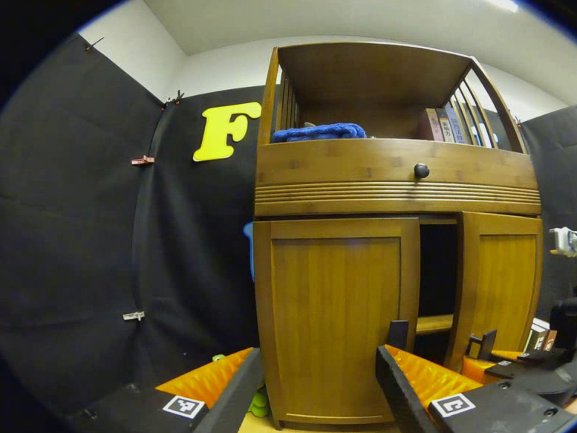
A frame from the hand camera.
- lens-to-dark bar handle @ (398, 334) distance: 30.8 cm
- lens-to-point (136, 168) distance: 88.1 cm
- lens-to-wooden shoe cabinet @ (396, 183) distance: 36.7 cm
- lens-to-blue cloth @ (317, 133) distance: 47.4 cm
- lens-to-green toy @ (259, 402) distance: 46.2 cm
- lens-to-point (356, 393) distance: 33.1 cm
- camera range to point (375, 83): 67.0 cm
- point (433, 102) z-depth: 70.0 cm
